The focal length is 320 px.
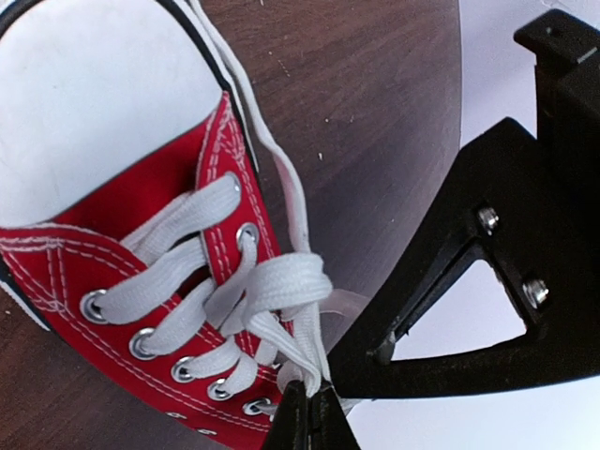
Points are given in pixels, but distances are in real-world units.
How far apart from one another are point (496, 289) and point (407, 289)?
0.618 meters

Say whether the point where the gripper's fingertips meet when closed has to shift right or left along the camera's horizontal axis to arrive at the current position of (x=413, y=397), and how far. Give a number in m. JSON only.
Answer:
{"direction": "right", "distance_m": 0.026}

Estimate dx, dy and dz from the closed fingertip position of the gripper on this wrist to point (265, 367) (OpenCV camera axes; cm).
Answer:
(-1.5, -0.6, 0.6)

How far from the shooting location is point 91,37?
0.138ft

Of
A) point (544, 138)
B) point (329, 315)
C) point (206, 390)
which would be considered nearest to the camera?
point (544, 138)

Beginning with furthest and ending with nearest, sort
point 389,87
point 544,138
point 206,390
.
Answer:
point 389,87
point 206,390
point 544,138

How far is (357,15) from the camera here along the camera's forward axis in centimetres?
17.4

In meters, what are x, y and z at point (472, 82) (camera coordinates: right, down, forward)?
(0.269, -0.227, 0.429)

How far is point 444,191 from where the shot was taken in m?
0.077

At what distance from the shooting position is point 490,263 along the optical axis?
89 millimetres

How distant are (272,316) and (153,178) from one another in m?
0.044

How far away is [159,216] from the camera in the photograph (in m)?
0.070

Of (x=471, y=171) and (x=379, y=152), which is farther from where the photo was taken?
(x=379, y=152)

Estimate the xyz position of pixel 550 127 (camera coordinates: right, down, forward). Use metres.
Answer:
(0.058, -0.022, 0.057)

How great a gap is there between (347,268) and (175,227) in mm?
198

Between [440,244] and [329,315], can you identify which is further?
[329,315]

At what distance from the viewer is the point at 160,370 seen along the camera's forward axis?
7.5cm

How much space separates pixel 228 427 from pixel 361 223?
0.614ft

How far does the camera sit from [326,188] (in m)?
0.200

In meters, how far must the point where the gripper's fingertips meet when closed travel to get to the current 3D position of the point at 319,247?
0.126

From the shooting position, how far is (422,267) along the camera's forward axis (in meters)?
0.079

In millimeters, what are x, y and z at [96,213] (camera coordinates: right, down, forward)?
(-43, -2, 55)

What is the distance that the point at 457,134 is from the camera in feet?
1.502

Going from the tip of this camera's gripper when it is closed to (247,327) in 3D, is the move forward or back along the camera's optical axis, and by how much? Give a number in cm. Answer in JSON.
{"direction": "back", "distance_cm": 2.0}

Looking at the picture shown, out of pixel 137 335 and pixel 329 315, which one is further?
pixel 329 315

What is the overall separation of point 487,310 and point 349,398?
57.8cm

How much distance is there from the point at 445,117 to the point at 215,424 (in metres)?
0.417
